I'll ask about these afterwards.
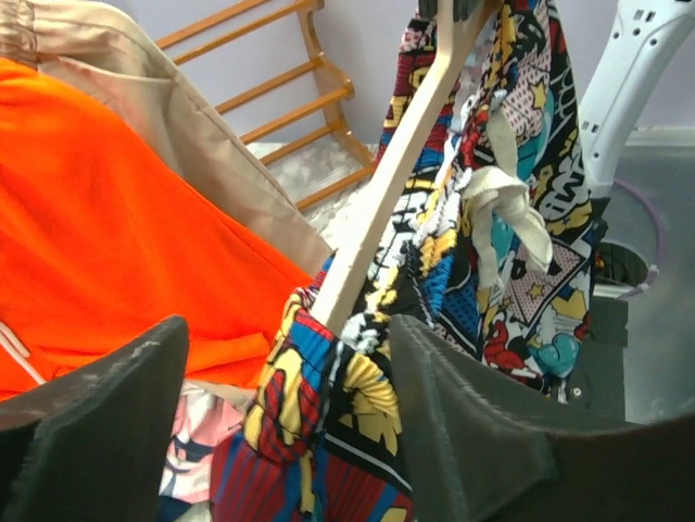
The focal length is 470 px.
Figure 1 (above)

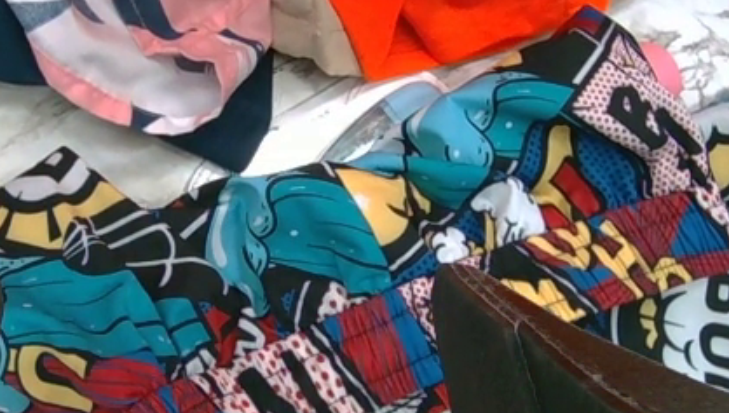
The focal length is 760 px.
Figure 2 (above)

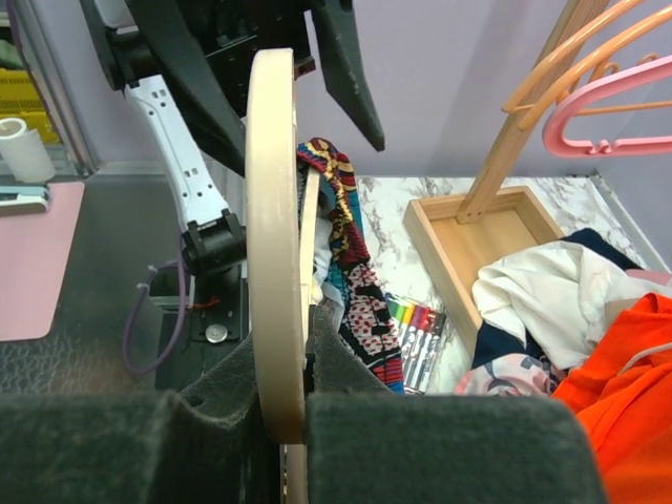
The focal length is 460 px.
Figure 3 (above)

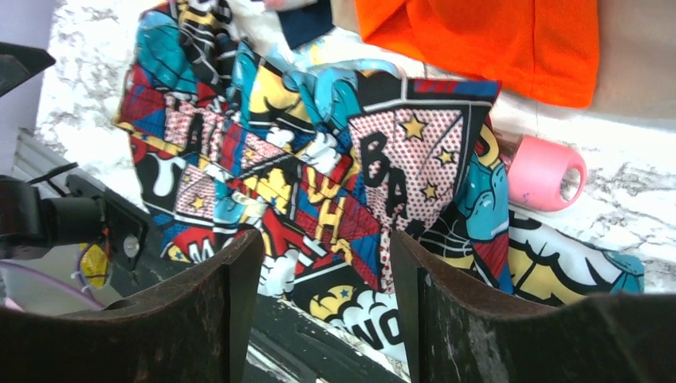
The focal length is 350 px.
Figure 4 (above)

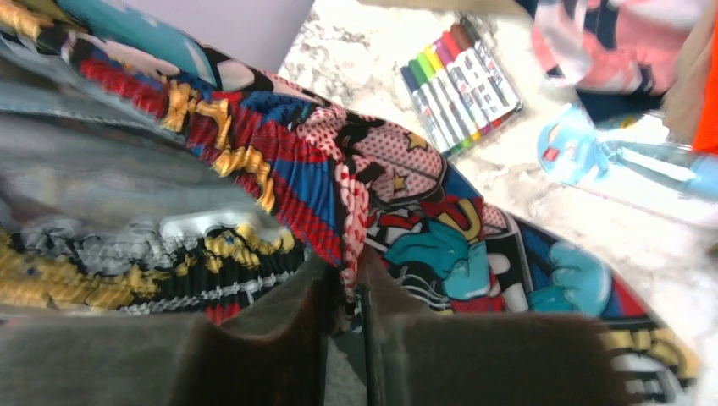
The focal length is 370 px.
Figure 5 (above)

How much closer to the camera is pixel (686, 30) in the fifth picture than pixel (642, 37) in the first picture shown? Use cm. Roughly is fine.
20 centimeters
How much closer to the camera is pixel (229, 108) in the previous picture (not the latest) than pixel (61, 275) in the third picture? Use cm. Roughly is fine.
36 centimeters
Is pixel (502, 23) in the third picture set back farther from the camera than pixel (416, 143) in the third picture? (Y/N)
N
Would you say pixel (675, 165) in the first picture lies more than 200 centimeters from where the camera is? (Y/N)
N
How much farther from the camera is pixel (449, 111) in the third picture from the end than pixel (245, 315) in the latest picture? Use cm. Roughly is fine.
77 centimeters
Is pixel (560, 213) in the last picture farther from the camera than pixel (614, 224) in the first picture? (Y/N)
N
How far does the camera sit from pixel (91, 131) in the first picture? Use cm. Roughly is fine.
36 centimeters
